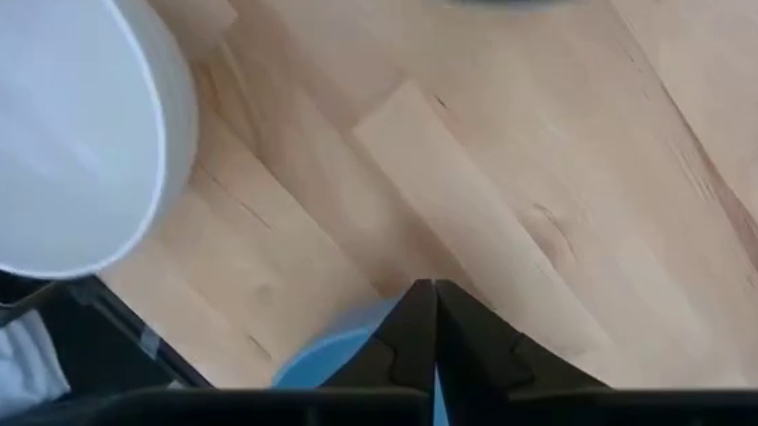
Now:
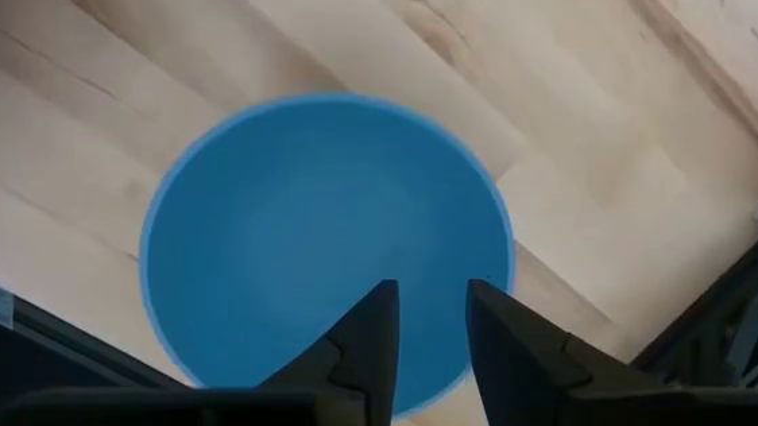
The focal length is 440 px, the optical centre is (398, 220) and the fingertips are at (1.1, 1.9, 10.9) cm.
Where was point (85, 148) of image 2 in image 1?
[237, 256]
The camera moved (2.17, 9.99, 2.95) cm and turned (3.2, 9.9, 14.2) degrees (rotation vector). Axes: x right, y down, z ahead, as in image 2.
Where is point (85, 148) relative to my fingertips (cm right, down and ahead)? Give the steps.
Match in image 1: (237, 256)
Lens distortion: small
Corrected for the turn = (237, 256) rotated by (-3.2, -9.9, -14.2) degrees = (162, 337)
Parallax in y = 337 - 148 = 189 px
Pixels from centre = 337 - 220 = 117 px
Depth = (focal length · move down - pixels from centre · move ahead) / parallax = (440 · 9.99 - 117 · 2.95) / 189 = (4395.6 - 345.15) / 189 = 4050.45 / 189 = 21.4 cm
Right of the camera ≈ -15.4 cm
Down from the camera ≈ -3.6 cm
From the fingertips = (right, down, depth) - fingertips = (-15.4, -3.6, 21.4) - (1.1, 1.9, 10.9) = (-16.5, -5.5, 10.5) cm
Between the fingers? no
